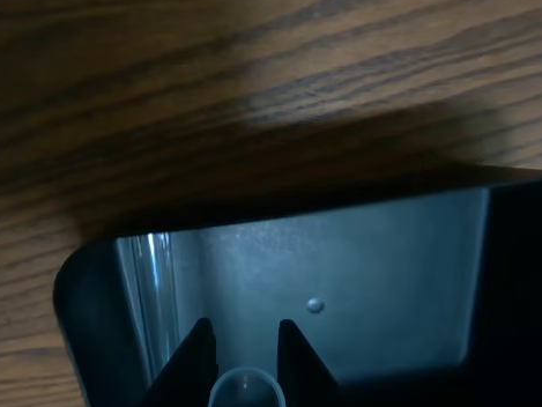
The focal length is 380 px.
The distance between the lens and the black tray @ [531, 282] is 17 centimeters.
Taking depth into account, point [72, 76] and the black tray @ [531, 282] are 20 centimeters apart.
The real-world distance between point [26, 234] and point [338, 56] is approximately 14 centimeters.
